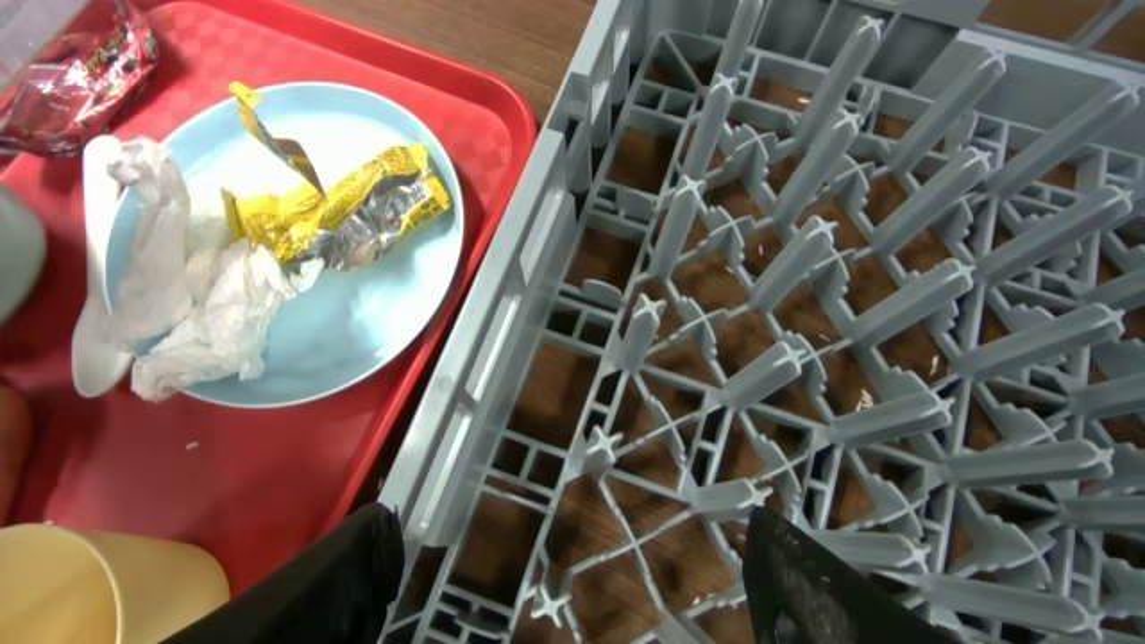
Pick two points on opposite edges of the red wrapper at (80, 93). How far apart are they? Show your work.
Actual size ≈ 5.6 cm
Edges: (41, 53), (110, 123)
Apparent size = √((110 − 41)² + (123 − 53)²) = 98 px
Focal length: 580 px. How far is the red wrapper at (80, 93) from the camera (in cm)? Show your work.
Distance from the camera = focal length × actual size / apparent size = 580 × 5.6 / 98 = 33.1 cm
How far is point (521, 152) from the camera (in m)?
0.316
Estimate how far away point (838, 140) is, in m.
0.241
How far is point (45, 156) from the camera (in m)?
0.329
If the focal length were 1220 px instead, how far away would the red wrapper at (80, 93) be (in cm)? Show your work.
Distance from the camera = focal length × actual size / apparent size = 1220 × 5.6 / 98 = 69.7 cm
